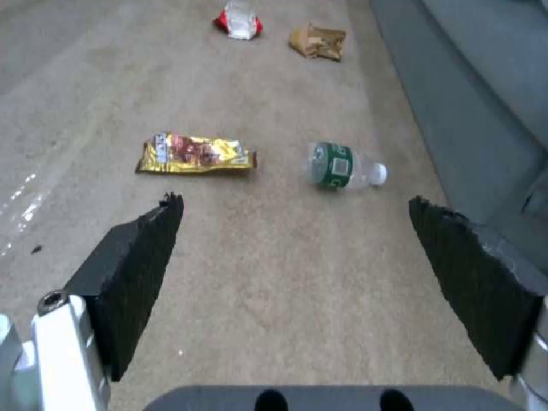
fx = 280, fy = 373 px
- How far does the camera sit from the spot at column 119, row 200?
- About 42.8 centimeters.
- Give me the depth of the spot at column 420, row 299.
- About 42.6 centimeters.
- From where this photo was taken, how far away is the spot at column 290, row 79?
- About 76.6 centimeters.
- Estimate depth: the spot at column 297, row 42.
- About 87.1 centimeters.
- Distance of the spot at column 119, row 200 relative to the spot at column 297, row 42?
- About 66.2 centimeters.
